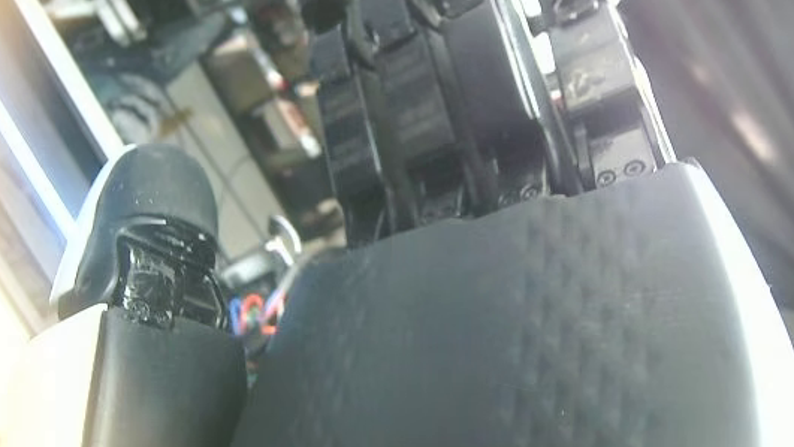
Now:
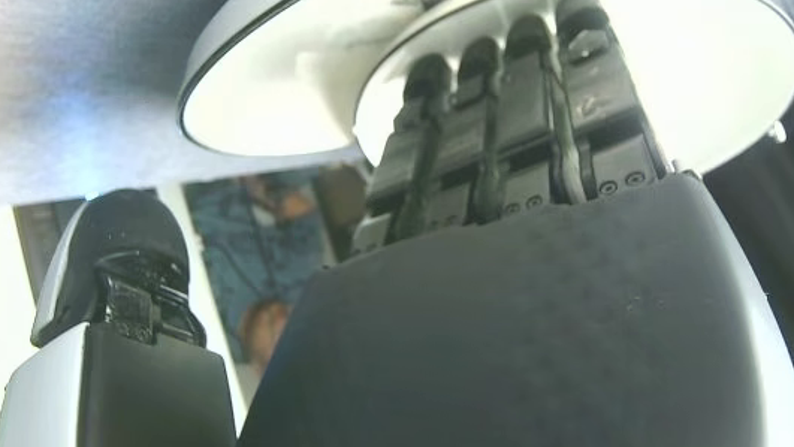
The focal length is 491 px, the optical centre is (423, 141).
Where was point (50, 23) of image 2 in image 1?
out of view
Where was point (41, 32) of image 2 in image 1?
out of view
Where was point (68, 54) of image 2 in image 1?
out of view
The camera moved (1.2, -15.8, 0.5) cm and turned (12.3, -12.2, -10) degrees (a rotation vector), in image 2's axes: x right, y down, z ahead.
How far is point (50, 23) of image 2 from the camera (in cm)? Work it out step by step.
Same point in image 1: out of view, so can't triangulate
Depth by eye ≈ 12.3 cm
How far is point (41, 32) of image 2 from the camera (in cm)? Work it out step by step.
Same point in image 1: out of view, so can't triangulate
Depth by eye ≈ 12.5 cm
